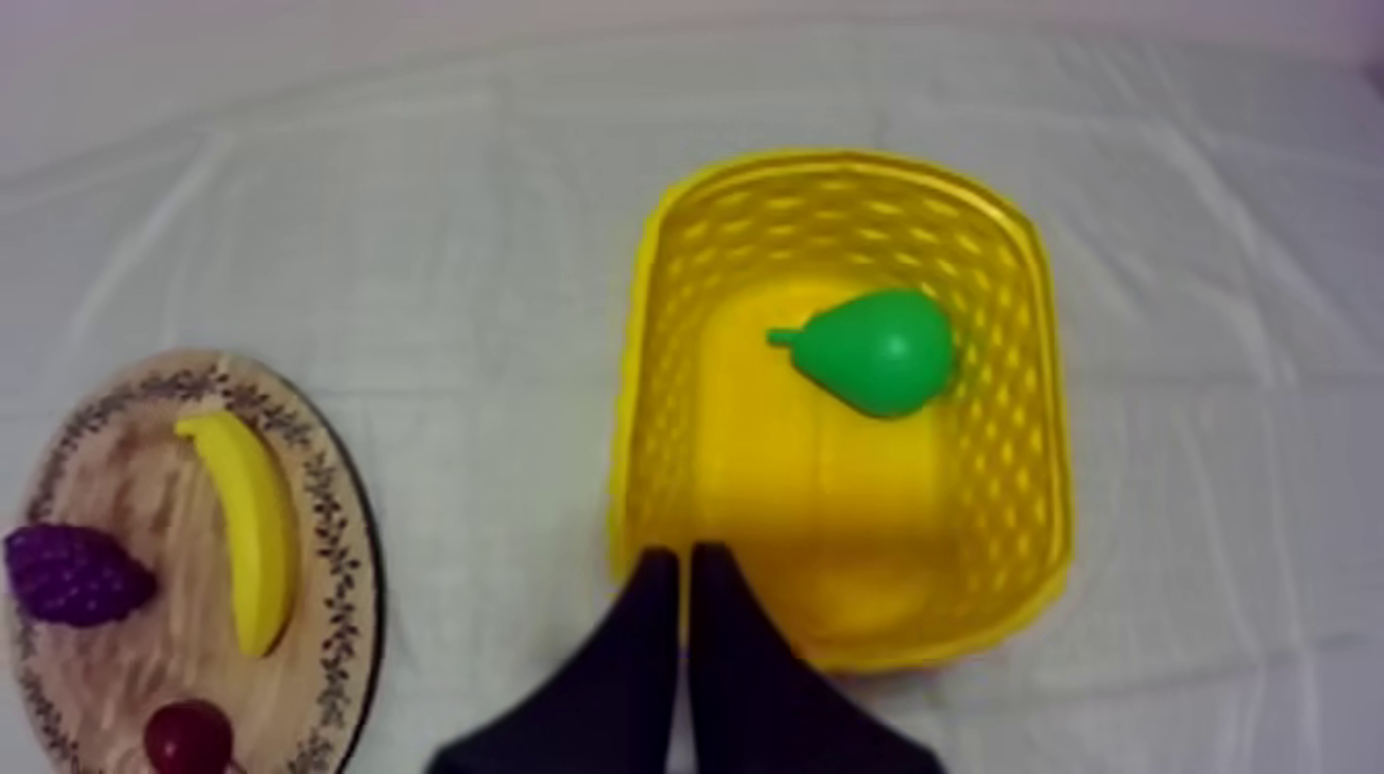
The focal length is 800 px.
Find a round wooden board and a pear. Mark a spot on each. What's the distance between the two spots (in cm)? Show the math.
Round wooden board: at (122, 482), depth ≈ 39.8 cm
Pear: at (872, 348), depth ≈ 37.3 cm
Offset in the image plane ≈ 45.1 cm
Depth offset = 39.8 − 37.3 = 2.5 cm
Straight-line distance = √(offset in the image plane² + depth offset²) = √(45.1² + 2.5²) = 45.2 cm
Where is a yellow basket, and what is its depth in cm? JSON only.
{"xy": [890, 519], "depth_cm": 38.9}
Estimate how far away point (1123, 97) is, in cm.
47.3
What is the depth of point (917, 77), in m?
0.479
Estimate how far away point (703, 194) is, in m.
0.339
